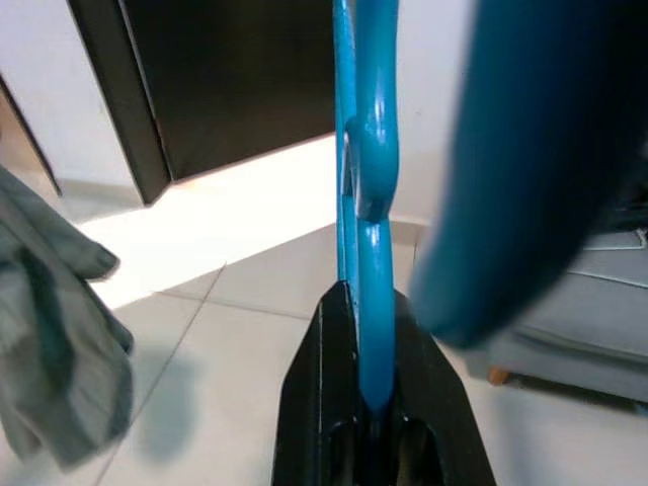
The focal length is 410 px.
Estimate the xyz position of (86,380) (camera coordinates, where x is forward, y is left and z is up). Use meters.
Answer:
(0.343, 0.196, -0.118)

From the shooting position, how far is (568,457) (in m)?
0.806

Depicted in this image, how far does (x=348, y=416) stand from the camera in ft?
0.204

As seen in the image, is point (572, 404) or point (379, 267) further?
point (572, 404)

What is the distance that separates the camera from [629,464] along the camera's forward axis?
31.53 inches

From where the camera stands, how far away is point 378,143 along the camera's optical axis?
0.064 m

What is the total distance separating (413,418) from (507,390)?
961 mm

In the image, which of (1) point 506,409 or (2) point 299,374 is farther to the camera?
(1) point 506,409

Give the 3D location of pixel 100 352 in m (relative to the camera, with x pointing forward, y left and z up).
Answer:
(0.348, 0.187, -0.097)

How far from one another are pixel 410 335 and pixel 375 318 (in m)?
0.016

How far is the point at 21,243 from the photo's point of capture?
0.288 metres

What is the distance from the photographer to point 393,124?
2.55 inches

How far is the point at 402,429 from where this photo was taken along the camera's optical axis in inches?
2.47

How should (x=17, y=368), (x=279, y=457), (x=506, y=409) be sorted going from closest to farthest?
(x=279, y=457) < (x=17, y=368) < (x=506, y=409)

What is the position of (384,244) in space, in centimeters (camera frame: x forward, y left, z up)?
(6.8, -1.0, -0.1)

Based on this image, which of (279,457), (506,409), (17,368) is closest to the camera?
(279,457)

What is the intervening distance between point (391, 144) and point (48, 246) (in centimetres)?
32.6

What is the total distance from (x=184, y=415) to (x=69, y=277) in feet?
2.112

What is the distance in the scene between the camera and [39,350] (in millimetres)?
301

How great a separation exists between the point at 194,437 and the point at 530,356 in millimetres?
676

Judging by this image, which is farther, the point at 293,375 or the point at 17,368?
the point at 17,368

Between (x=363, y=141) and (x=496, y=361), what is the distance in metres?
0.873

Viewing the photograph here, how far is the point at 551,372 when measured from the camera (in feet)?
2.567
